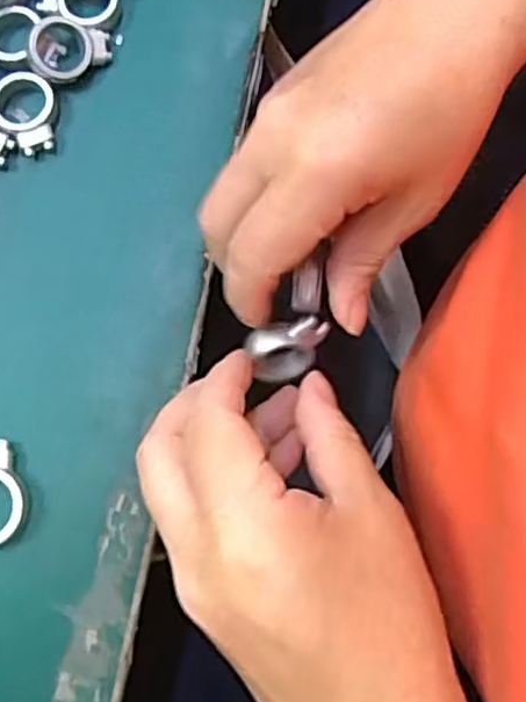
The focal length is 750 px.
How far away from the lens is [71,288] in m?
0.286

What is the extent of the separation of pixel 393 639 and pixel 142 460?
8.8cm

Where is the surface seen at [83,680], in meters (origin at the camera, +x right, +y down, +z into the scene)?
(-0.061, 0.105, 0.268)

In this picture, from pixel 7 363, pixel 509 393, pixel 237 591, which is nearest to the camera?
pixel 237 591

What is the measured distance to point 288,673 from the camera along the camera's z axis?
221 mm

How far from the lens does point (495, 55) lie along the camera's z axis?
228 millimetres

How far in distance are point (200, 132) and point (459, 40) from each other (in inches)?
4.37

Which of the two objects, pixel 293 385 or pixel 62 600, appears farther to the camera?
pixel 293 385

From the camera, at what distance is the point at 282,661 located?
220 millimetres

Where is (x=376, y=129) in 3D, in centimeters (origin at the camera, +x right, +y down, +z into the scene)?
(3.4, -6.8, 22.2)

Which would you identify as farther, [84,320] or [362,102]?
[84,320]

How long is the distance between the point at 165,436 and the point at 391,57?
0.142m

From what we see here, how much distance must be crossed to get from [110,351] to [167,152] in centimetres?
8.2

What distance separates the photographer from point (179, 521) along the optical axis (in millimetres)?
235

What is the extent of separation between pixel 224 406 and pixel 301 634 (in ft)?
0.217

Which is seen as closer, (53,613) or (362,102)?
(362,102)

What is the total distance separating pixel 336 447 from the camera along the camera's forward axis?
0.257m

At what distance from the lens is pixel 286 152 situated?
22.4 cm

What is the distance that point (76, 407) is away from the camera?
0.915 feet

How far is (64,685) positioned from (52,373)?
102 millimetres

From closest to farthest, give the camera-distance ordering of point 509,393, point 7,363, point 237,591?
1. point 237,591
2. point 509,393
3. point 7,363

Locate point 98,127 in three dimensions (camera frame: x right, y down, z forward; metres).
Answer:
(-0.068, -0.093, 0.291)

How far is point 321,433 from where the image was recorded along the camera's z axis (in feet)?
0.855
